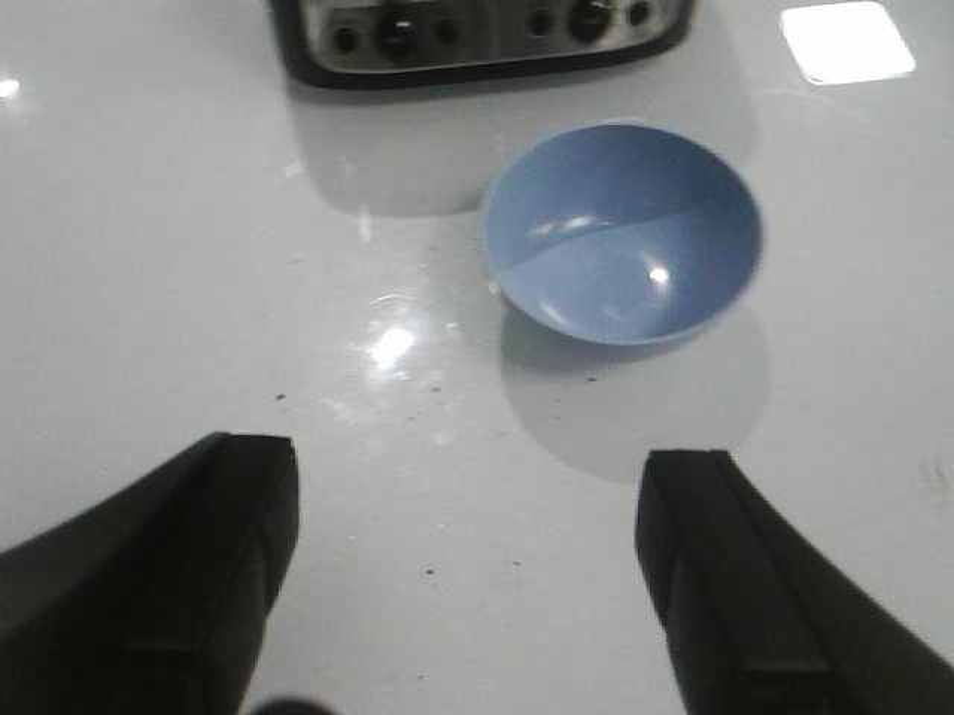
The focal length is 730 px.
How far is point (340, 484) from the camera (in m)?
0.347
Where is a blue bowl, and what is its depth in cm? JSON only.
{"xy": [622, 231], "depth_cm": 40.8}
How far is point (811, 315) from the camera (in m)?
0.386
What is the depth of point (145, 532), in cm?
8.3
